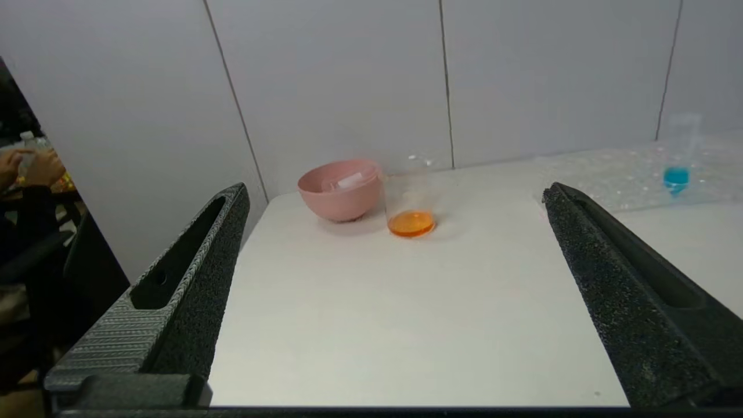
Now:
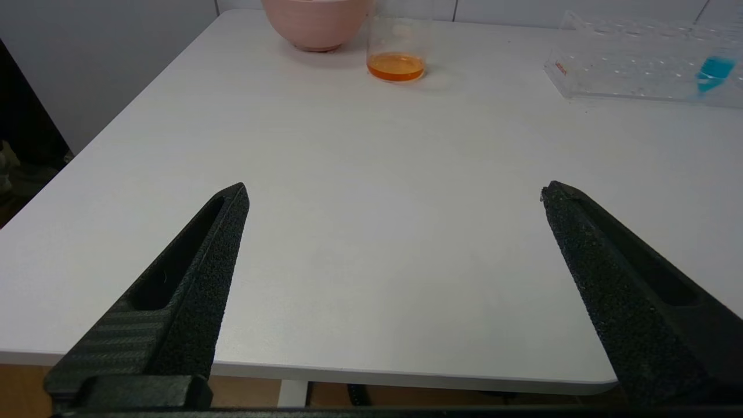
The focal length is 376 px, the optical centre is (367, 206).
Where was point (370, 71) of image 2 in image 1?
[391, 231]
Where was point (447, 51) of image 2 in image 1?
[451, 199]
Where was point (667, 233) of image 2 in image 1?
hidden
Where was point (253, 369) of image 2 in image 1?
out of view
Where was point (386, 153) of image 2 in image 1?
[413, 304]
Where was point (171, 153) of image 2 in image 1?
[249, 332]
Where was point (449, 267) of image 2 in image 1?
[477, 401]
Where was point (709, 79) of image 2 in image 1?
[674, 186]
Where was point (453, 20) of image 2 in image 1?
[453, 167]
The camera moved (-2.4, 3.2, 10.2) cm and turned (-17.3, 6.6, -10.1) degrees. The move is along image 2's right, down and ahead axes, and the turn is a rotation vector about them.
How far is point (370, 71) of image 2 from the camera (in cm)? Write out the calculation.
Match in image 1: (391, 231)
Lens distortion: small
Corrected for the turn = (391, 231) rotated by (17.3, -6.6, 10.1) degrees = (353, 116)
Shift in y = 116 − 71 = 45 px
Pixels from centre = 116 − 206 = -90 px
Depth = (focal length × move down − pixels from centre × move ahead) / shift = (376 × 3.2 − (-90) × 10.2) / 45 = (1203.2 − (-918)) / 45 = 2121.2 / 45 = 47.1 cm
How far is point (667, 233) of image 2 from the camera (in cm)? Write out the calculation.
Match in image 1: hidden, so can't triangulate
Depth by eye ≈ 29.3 cm
